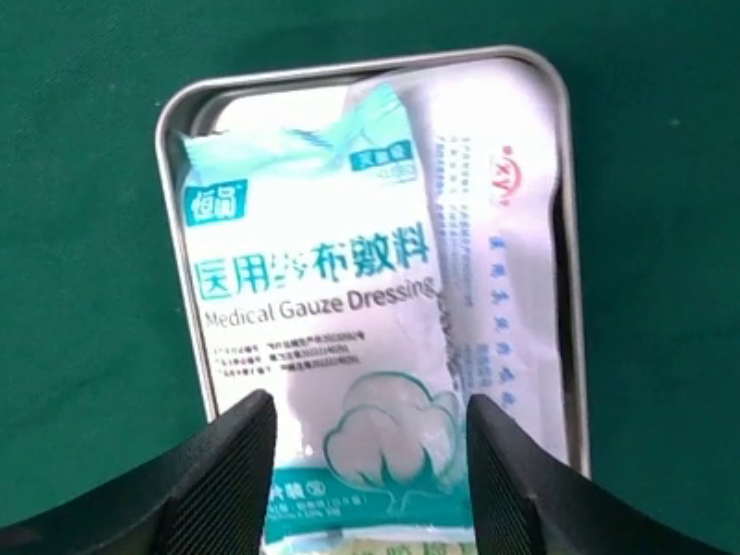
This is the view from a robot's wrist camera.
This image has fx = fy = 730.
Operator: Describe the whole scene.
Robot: A rectangular metal tray with rounded corners lies on dark green cloth. Inside it are a white and teal packet labelled Medical Gauze Dressing and another white packet with blue print and a red logo, with part of another item showing at the bottom. Two black ridged gripper fingers reach in from the lower edge.
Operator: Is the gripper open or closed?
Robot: The gripper is open.
Operator: Quick one: depth of the steel tray located at 354,73, in centimeters?
Robot: 18.1
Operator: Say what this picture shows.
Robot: A metal tray holding packaged medical supplies sits on a dark green surface, with two black gripper fingers at the bottom of the view.
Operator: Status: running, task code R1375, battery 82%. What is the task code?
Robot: The task code is R1375.
